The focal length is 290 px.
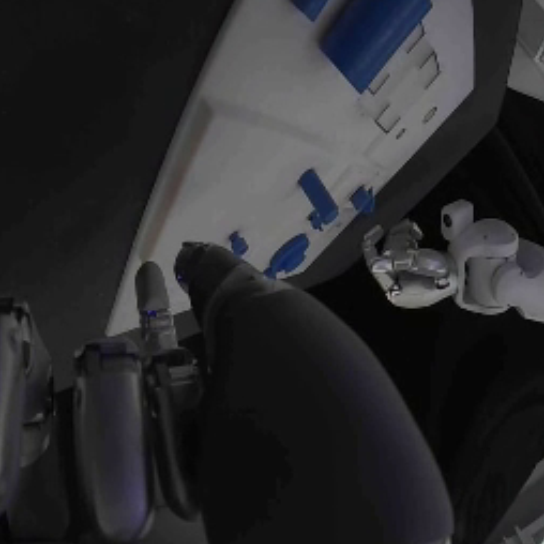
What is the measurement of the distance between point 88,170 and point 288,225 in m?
0.216

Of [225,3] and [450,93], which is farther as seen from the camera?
[450,93]

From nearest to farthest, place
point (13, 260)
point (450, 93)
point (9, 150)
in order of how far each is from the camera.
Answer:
point (9, 150) → point (13, 260) → point (450, 93)

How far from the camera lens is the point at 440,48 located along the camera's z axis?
19.9 cm

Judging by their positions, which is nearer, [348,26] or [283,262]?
[348,26]

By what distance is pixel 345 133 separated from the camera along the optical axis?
235 millimetres

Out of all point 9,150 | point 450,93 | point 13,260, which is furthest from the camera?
point 450,93

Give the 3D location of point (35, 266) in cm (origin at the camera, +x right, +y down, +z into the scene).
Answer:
(-12.5, -0.7, 12.2)

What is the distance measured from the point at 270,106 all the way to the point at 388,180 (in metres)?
0.326

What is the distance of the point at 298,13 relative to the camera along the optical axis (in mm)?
119

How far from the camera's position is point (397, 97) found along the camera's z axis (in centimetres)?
20.2

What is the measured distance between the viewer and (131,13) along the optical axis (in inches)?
3.13

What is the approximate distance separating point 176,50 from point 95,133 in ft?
0.142

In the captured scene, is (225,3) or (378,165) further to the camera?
(378,165)

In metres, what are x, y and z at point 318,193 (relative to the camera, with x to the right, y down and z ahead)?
(0.036, -0.049, 0.224)

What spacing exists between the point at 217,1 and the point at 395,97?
6.07 inches

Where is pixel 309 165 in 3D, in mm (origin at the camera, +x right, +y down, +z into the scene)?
(30, -67, 226)

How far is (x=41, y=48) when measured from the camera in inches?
2.56

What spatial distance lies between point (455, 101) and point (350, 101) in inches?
9.54

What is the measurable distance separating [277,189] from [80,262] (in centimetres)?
14.4

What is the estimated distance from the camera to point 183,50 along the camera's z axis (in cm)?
10.5

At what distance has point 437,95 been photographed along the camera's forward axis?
275 mm

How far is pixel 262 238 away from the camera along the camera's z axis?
28.3 centimetres
